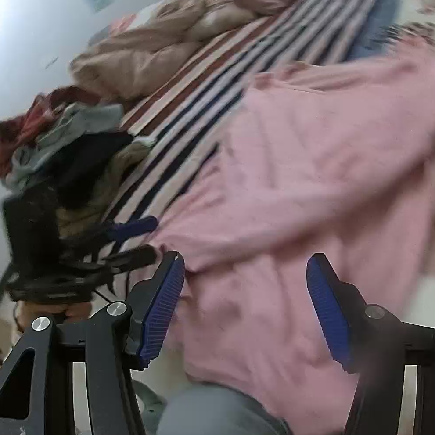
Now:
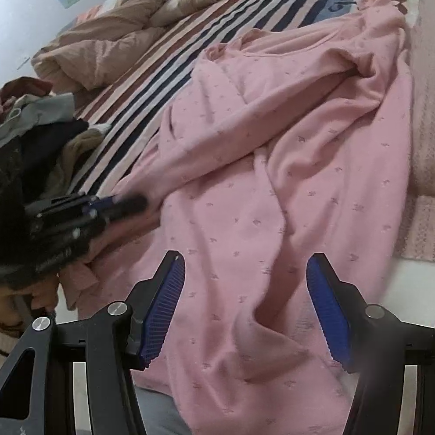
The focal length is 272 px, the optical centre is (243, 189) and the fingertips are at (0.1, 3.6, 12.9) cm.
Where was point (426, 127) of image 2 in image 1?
out of view
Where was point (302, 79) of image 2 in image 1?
[348, 120]
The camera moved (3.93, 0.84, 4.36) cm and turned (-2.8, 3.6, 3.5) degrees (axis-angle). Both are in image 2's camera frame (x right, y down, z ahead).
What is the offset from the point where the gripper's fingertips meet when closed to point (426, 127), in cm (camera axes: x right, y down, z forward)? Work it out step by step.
In image 1: out of view, so can't triangulate
Depth by eye: about 13.8 cm
Right of the camera: about 11.4 cm
Down from the camera: about -3.8 cm
Offset = (right, down, depth) - fingertips = (11.4, -3.8, 13.8) - (0.1, 3.6, 12.9) = (11.3, -7.4, 0.9) cm
Is that point where the fingertips would close? no
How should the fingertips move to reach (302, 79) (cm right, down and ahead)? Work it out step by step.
In image 1: (348, 120)
Lens distortion: too large to triangulate
Depth by eye: about 21.6 cm
Right of the camera: about 5.1 cm
Down from the camera: about -9.4 cm
Offset = (right, down, depth) - fingertips = (5.1, -9.4, 21.6) - (0.1, 3.6, 12.9) = (5.0, -13.0, 8.7) cm
Is that point where the fingertips would close? no
